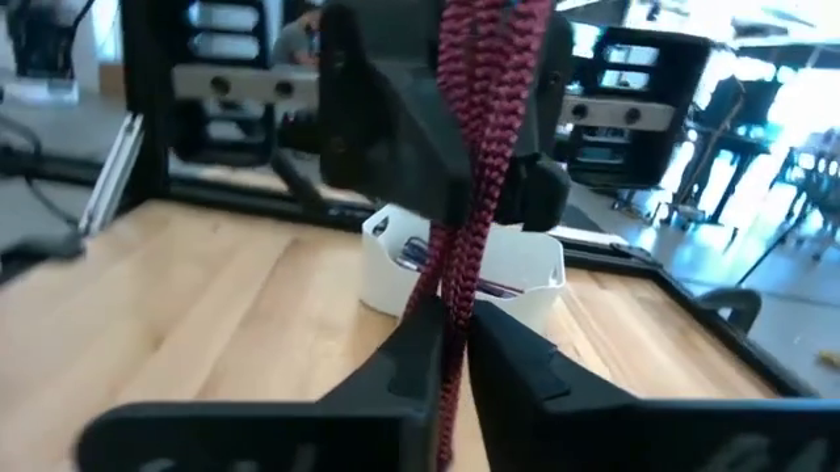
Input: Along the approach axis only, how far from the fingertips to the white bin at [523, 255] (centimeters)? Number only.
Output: 35.3
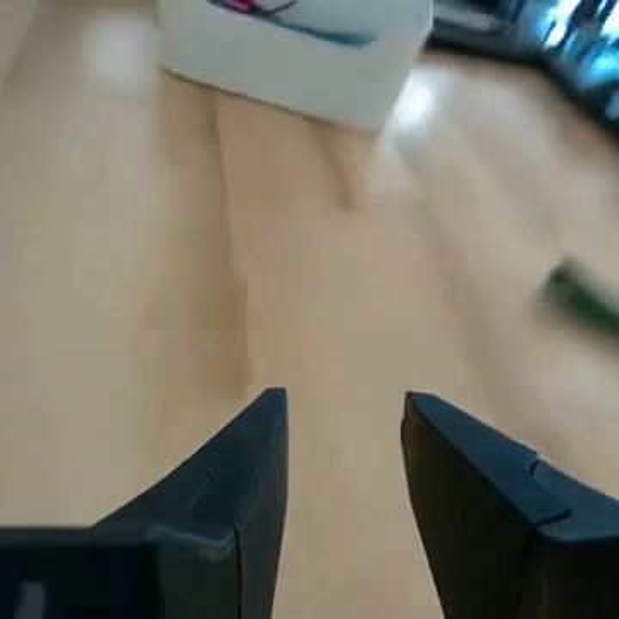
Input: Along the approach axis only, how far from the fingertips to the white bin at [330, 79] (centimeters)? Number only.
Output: 32.5
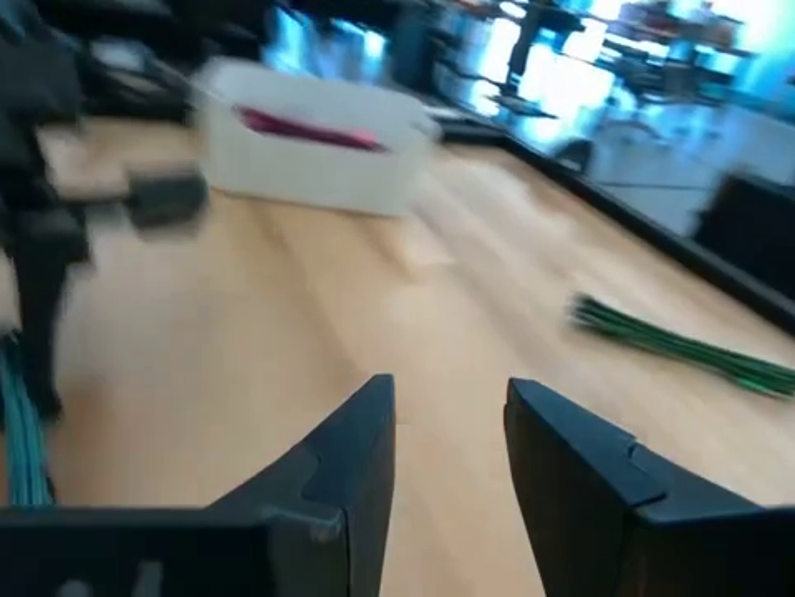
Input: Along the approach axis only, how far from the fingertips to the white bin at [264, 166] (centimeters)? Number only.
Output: 35.6
